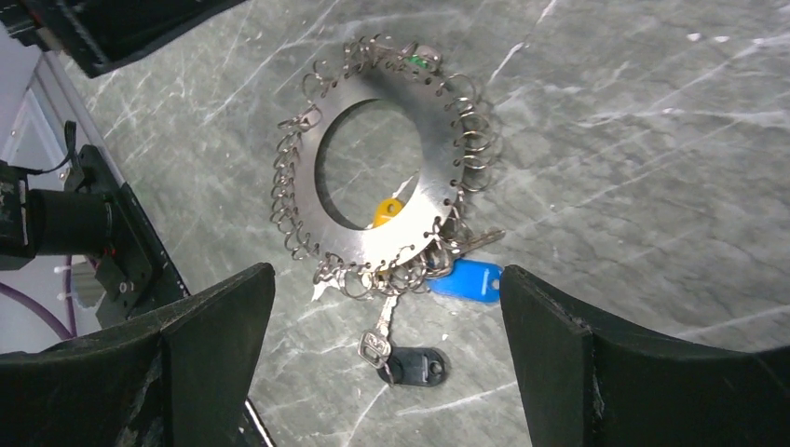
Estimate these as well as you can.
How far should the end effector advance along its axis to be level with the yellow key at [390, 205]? About 9.5 cm
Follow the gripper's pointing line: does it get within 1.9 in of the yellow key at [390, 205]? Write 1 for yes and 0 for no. 0
